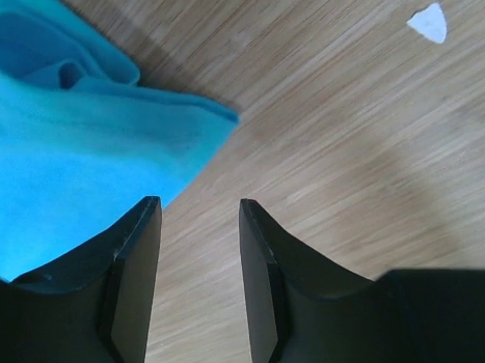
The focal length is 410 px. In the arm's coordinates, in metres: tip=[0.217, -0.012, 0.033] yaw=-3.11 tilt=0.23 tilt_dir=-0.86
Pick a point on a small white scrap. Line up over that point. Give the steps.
Small white scrap: pixel (428, 23)
Going straight down, the gripper lands at: (206, 167)
Offset right in the image ≈ 0.068 m
Offset up in the image ≈ 0.062 m
Image right, in the arm's axes = (cos(yaw), sin(yaw)) = (cos(-3.11), sin(-3.11)) = (-1.000, -0.032)
Image up, in the arm's axes = (-sin(yaw), cos(yaw)) = (0.032, -1.000)
Move = offset right · image right + offset up · image up = 0.068 · (-1.000, -0.032) + 0.062 · (0.032, -1.000) = (-0.066, -0.064) m
Target = tip + move = (0.217, -0.012) + (-0.066, -0.064) = (0.151, -0.076) m
Distance to move = √((-0.066)² + (-0.064)²) = 0.092 m
Lined up to begin with (within 0.02 m)? 0.092 ≥ 0.02, so no
